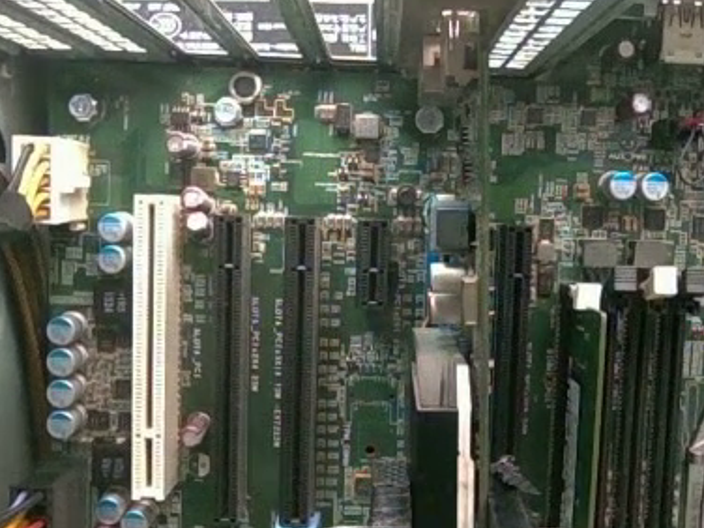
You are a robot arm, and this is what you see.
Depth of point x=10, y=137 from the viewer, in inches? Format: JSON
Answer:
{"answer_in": 8.3}
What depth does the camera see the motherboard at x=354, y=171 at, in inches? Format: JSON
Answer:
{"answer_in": 8.5}
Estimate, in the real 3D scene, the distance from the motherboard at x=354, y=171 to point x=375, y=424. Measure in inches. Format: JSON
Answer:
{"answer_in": 3.0}
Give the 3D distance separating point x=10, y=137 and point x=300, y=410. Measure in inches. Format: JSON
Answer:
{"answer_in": 4.4}
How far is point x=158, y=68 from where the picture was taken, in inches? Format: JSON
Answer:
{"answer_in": 8.5}
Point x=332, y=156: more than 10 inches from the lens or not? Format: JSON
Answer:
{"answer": false}
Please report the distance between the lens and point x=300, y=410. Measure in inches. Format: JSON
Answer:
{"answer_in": 8.7}
